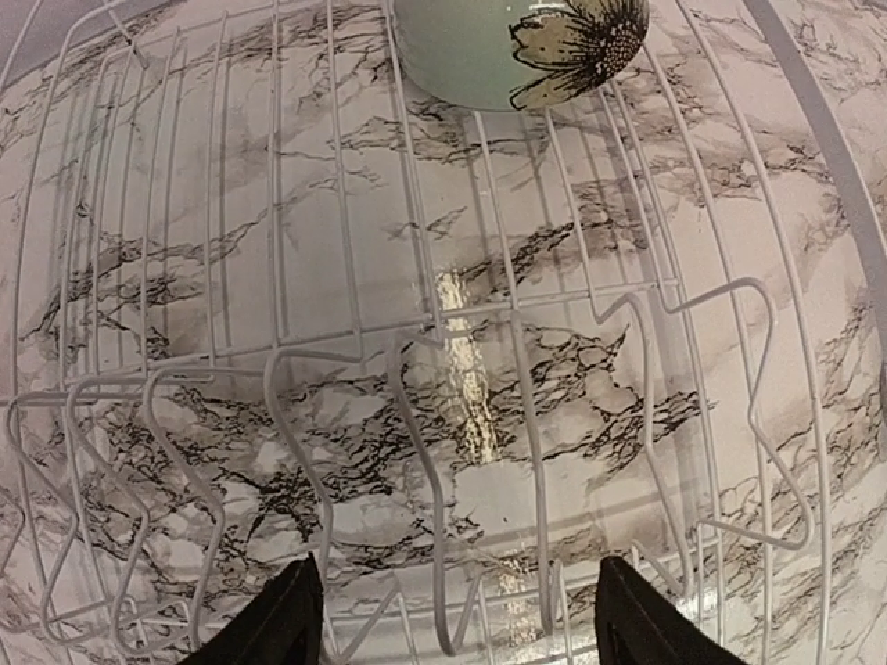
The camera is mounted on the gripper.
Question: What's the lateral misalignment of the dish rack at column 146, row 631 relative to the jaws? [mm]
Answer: 153 millimetres left.

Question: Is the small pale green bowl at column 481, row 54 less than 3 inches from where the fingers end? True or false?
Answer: False.

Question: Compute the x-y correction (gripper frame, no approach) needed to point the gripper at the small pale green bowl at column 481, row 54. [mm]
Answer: 10 millimetres right, then 121 millimetres up.

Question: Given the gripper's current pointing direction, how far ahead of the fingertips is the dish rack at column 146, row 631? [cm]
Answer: 3 centimetres.

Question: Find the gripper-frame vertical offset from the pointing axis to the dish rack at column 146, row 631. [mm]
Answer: 114 millimetres down.

